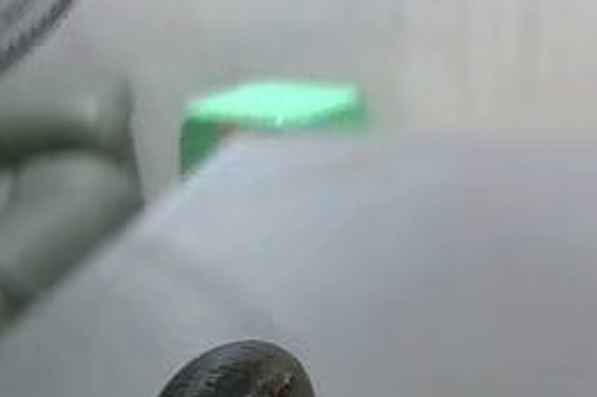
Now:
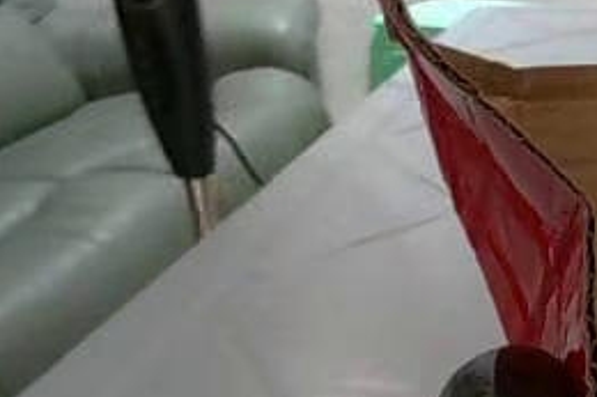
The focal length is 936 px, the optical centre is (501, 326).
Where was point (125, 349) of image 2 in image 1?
out of view
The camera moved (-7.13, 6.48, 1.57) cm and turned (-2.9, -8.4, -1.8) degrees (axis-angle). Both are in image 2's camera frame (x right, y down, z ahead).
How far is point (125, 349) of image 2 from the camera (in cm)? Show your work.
In image 1: out of view, so can't triangulate
Depth ≈ 28.7 cm
